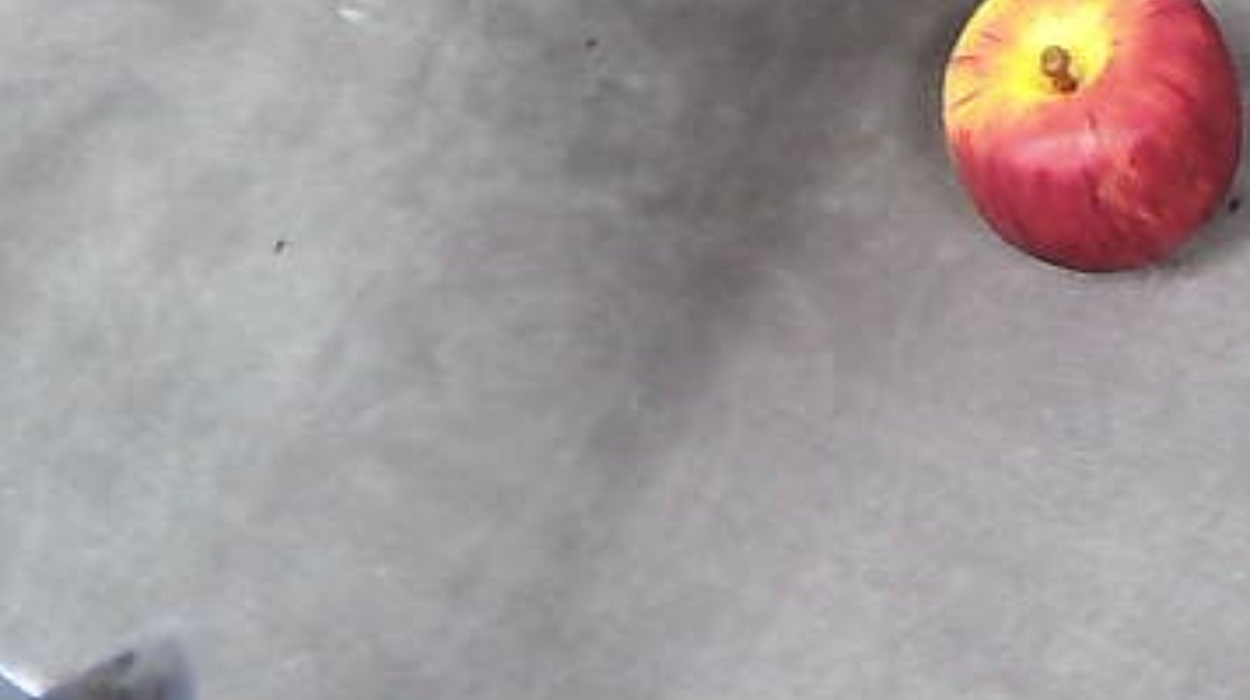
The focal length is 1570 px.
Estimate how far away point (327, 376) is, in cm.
48.3
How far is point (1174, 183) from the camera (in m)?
0.362
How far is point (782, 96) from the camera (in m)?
0.473
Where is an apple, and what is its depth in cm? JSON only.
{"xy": [1097, 110], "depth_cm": 35.6}
